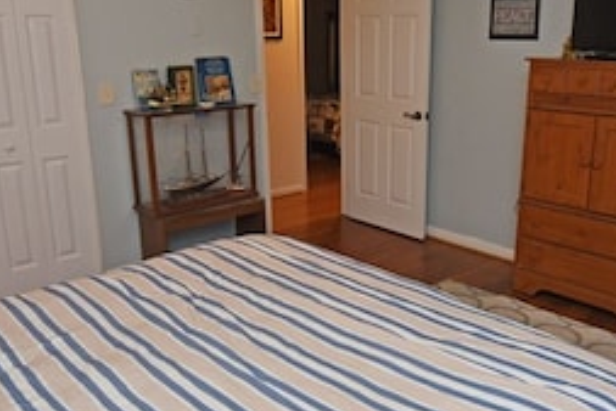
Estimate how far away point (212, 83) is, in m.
4.023
